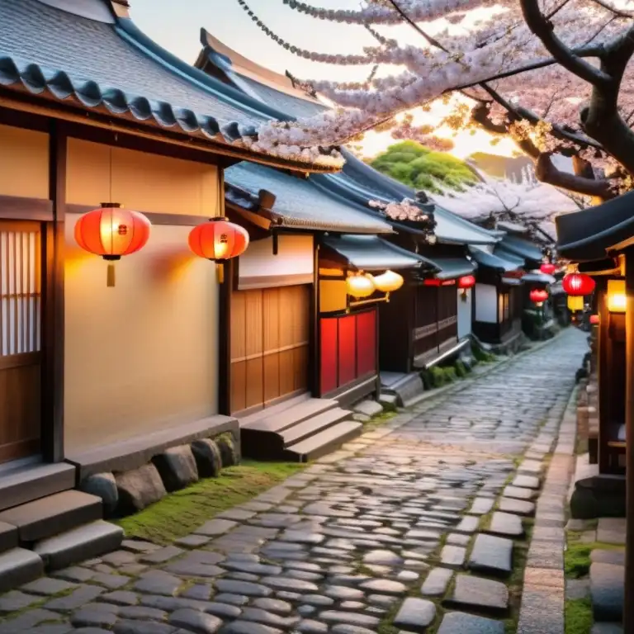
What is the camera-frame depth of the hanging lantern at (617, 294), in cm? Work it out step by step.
Edges: (616, 279), (616, 313)
Physical span across the line of sight ≈ 39.8 cm
Span in the image = 313 − 279 = 34 px
Focal length ≈ 830 px
Distance from the camera = focal length × physical span ÷ span in the image = 830 × 39.8 ÷ 34 = 971.6 cm
